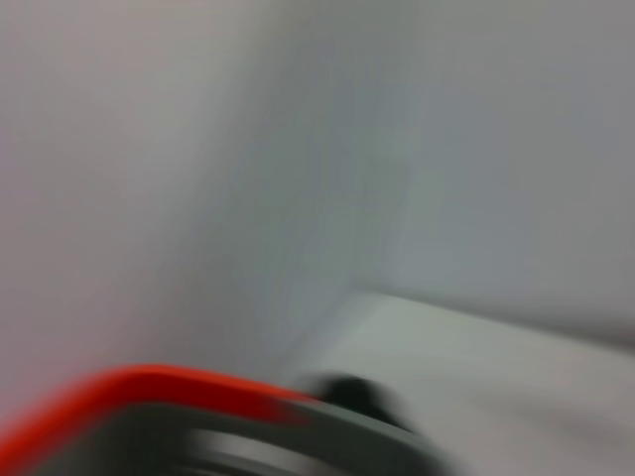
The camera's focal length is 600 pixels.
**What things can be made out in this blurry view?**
A red-and-grey curved object, a dark blurry shape, pale walls and a pale flat surface

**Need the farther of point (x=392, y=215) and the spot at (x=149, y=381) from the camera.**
I'd go with point (x=392, y=215).

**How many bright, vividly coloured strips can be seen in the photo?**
One

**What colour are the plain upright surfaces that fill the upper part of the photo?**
They are pale grey.

